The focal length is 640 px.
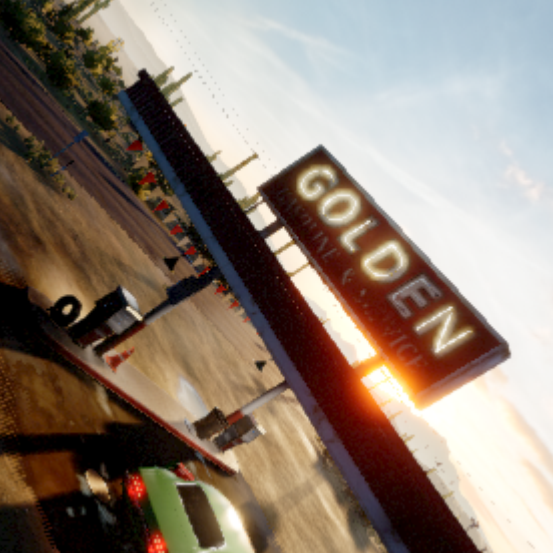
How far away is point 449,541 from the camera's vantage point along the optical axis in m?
7.05

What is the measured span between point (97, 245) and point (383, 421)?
15.4 m

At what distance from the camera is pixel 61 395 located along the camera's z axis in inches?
465

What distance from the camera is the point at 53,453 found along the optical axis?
10.2 meters

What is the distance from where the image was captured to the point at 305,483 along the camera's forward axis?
32084 mm

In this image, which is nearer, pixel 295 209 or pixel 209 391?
pixel 295 209

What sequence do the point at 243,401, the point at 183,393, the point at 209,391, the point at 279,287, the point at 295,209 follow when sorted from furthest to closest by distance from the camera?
the point at 243,401, the point at 209,391, the point at 183,393, the point at 295,209, the point at 279,287

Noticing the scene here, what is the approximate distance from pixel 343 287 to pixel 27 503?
20.2 ft

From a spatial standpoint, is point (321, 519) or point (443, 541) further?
point (321, 519)

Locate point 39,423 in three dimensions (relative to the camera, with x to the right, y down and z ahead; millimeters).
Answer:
(-4052, 2508, 10409)

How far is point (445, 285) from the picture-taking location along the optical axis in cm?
1085

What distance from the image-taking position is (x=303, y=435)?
42.0 meters

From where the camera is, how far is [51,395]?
448 inches

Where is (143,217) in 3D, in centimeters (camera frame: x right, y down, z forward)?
(-736, -324, 3415)

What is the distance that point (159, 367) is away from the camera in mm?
20038

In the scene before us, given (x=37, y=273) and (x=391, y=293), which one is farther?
(x=37, y=273)

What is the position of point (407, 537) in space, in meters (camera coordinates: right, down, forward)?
(1.33, 2.78, 7.25)

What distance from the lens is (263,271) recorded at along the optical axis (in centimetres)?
957

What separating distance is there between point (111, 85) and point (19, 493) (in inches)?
2026

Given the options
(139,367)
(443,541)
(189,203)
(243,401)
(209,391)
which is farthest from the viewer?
(243,401)

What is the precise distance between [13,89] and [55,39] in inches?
1127

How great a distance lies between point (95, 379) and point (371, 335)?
6.64 metres

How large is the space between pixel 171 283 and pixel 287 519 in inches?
457
